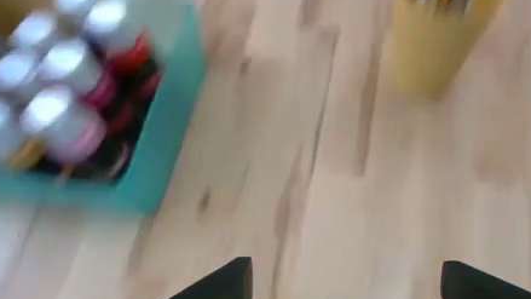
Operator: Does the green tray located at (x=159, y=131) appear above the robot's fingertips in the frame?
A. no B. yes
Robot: B. yes
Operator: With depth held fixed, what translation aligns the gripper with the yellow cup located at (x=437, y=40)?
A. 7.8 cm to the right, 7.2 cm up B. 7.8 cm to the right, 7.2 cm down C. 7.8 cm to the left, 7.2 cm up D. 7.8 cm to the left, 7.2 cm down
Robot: A. 7.8 cm to the right, 7.2 cm up
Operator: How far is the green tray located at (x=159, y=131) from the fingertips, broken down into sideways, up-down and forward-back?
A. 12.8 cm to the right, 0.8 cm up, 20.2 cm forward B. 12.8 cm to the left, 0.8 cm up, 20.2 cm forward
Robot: B. 12.8 cm to the left, 0.8 cm up, 20.2 cm forward
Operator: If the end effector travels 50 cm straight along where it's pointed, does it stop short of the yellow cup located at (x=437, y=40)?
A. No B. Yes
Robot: A. No
